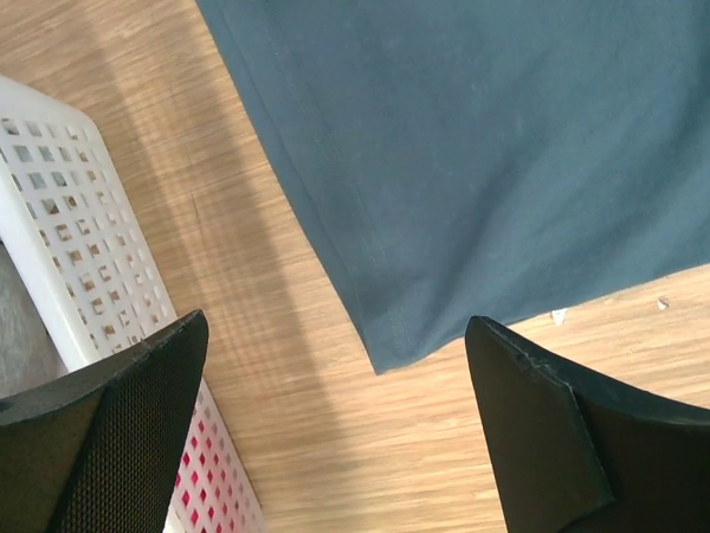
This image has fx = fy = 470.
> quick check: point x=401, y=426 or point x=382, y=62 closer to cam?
Point x=382, y=62
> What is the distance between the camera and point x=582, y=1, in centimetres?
Approximately 19.0 centimeters
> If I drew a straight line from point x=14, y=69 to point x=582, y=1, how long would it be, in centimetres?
Approximately 27.9 centimeters
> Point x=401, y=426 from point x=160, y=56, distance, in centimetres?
Approximately 23.3 centimeters
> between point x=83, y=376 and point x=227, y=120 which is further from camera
Point x=227, y=120
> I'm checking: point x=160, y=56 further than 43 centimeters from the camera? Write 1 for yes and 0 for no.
0
